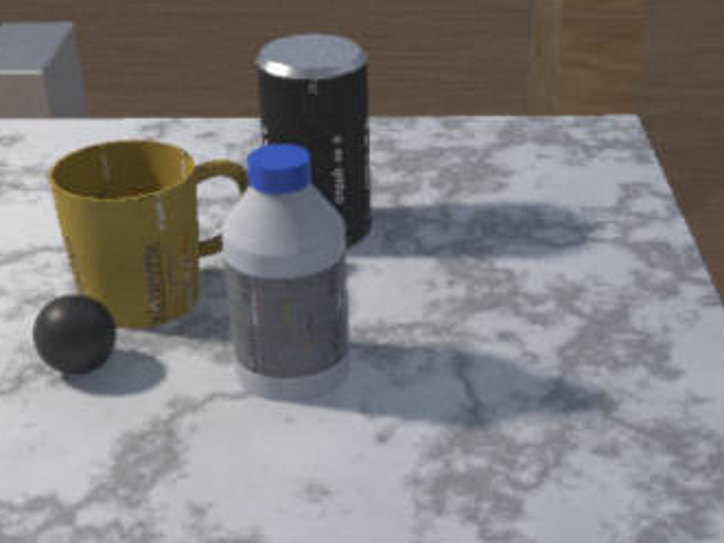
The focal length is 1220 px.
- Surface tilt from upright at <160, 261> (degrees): 4
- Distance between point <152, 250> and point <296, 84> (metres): 0.13
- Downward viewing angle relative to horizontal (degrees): 30
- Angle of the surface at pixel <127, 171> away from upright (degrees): 2
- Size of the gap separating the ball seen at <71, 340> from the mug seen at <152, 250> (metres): 0.02
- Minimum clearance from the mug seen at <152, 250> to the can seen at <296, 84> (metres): 0.02
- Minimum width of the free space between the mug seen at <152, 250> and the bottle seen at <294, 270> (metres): 0.05
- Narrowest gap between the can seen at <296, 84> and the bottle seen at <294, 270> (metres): 0.09
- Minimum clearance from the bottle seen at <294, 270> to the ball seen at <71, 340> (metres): 0.06
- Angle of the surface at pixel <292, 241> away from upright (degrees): 36
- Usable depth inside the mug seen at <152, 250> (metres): 0.08
